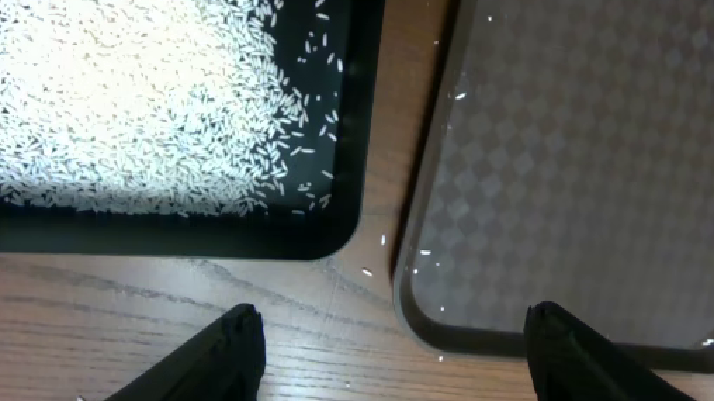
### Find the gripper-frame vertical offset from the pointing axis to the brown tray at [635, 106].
2.4 cm down.

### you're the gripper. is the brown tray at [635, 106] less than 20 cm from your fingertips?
No.

